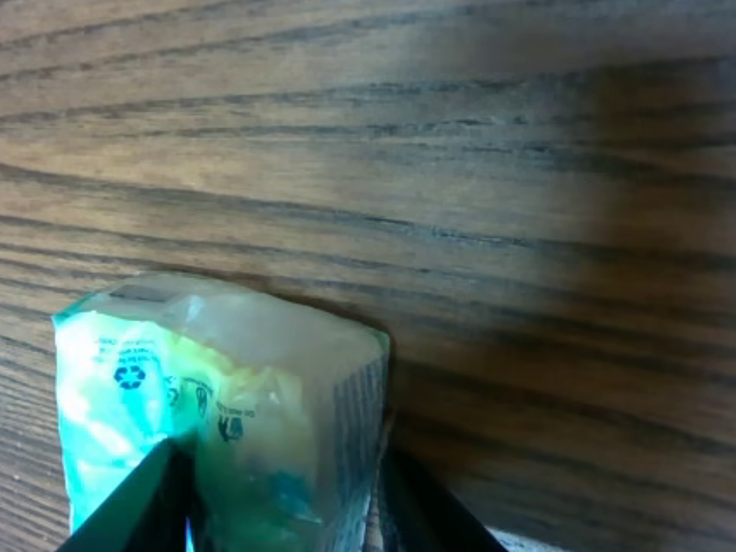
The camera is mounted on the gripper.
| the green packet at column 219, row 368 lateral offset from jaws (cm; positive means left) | 1.1 |
